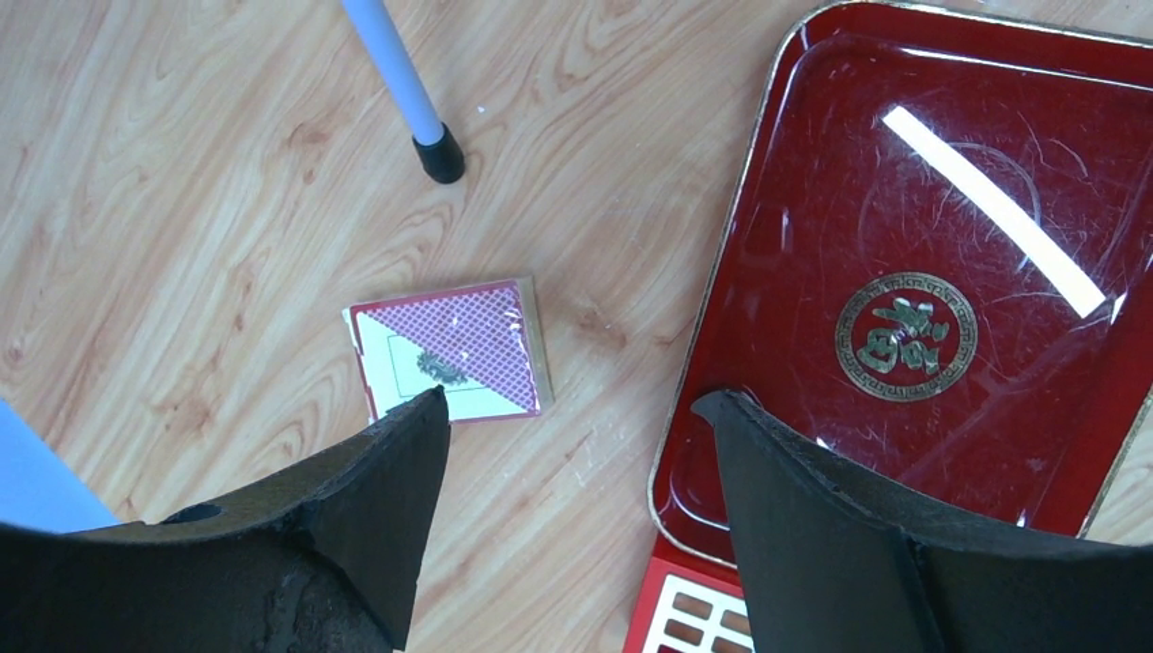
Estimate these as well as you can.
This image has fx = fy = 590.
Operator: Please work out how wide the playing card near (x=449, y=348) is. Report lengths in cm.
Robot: 6.4
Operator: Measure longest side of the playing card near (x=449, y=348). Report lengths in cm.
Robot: 9.3
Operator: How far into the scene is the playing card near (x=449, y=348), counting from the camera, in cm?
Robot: 28.0
